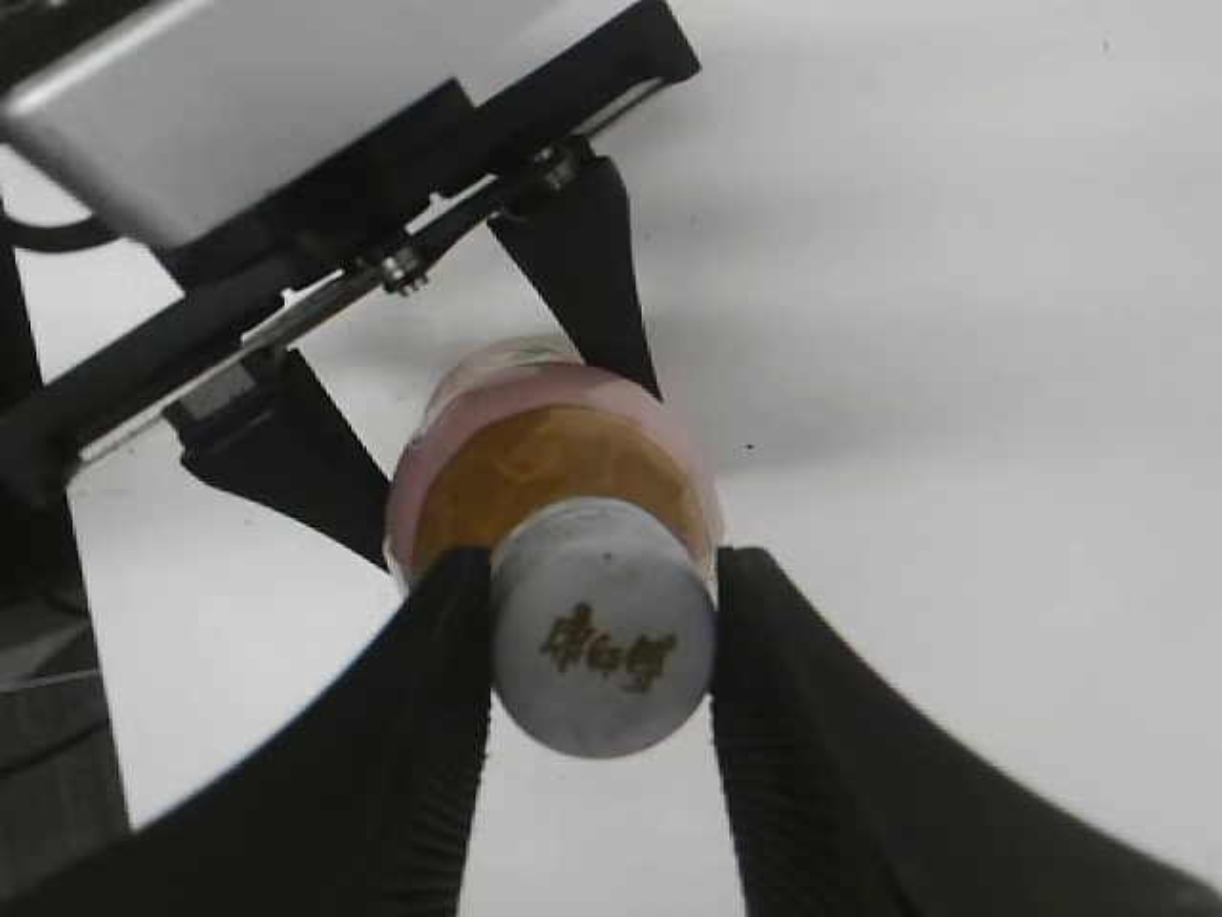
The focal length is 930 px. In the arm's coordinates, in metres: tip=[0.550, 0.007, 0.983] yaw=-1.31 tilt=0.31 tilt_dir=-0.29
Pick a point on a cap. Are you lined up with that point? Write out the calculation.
Cap: pixel (602, 650)
Going straight down, the gripper lands at: (606, 620)
Gap right in the picture ≈ -0.003 m
Gap up in the picture ≈ 0.001 m
Picture right, in the arm's axes = (cos(yaw), sin(yaw)) = (cos(-1.31), sin(-1.31)) = (0.258, -0.966)
Picture up, in the arm's axes = (-sin(yaw), cos(yaw)) = (0.966, 0.258)
Move = gap right × picture right + gap up × picture up = -0.003 × (0.258, -0.966) + 0.001 × (0.966, 0.258) = (0.000, 0.003) m
New position = tip + move = (0.550, 0.007) + (0.000, 0.003) = (0.550, 0.010) m
Length of the move = √(0.000² + 0.003²) = 0.003 m
Lined up (within 0.02 m)? 0.003 < 0.02, so yes
